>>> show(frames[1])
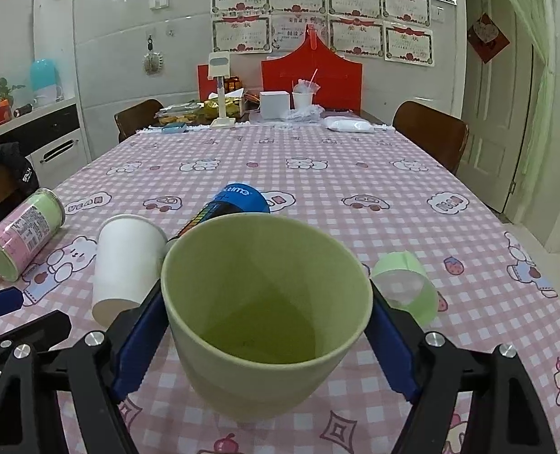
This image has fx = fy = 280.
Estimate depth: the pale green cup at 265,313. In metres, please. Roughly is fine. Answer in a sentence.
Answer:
From where the picture was taken, the pale green cup at 265,313 is about 0.15 meters away.
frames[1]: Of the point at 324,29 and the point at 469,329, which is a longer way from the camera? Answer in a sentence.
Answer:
Of the pair the point at 324,29 and the point at 469,329, the one farther out is the point at 324,29.
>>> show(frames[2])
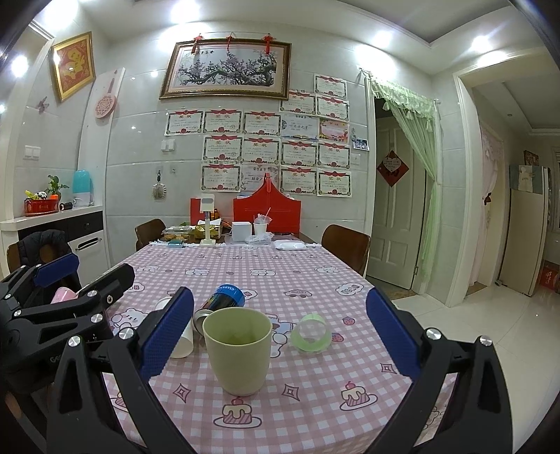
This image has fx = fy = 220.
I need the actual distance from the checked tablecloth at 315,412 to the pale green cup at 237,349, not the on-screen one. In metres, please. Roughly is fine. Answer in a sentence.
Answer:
A string stretched from the checked tablecloth at 315,412 to the pale green cup at 237,349 would measure 0.13 meters.
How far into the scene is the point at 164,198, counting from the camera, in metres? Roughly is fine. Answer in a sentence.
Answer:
Measured from the camera, the point at 164,198 is 1.37 meters away.
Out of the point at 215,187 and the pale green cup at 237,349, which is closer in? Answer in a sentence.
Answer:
Checking the point at 215,187 against the pale green cup at 237,349, the one with less depth is the pale green cup at 237,349.
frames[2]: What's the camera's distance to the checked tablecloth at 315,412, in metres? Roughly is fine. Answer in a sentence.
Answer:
Relative to the camera, the checked tablecloth at 315,412 sits at a depth of 0.19 meters.
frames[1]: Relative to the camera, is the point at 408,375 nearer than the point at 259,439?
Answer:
yes
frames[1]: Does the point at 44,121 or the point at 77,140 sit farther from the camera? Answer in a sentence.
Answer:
Between the point at 44,121 and the point at 77,140, the one lying at greater depth is the point at 77,140.
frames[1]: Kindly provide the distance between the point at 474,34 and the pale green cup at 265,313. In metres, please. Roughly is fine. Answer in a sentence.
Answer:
The vector from the point at 474,34 to the pale green cup at 265,313 has a length of 2.52 meters.
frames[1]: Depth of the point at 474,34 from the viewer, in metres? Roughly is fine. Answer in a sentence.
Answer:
From the look of it, the point at 474,34 is 1.40 meters from the camera.
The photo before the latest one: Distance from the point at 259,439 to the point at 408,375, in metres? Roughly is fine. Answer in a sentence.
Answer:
The point at 408,375 and the point at 259,439 are 0.12 meters apart.
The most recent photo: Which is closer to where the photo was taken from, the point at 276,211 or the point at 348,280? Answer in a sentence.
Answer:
Of the point at 276,211 and the point at 348,280, the one in front from the camera's view is the point at 348,280.
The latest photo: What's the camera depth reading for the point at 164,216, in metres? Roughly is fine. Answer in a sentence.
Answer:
The depth of the point at 164,216 is 1.39 meters.
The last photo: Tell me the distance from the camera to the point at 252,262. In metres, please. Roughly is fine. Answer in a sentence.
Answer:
The distance from the camera to the point at 252,262 comes out to 0.76 meters.
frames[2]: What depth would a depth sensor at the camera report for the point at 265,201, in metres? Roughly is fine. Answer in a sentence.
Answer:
The point at 265,201 sits 1.28 meters from the camera.
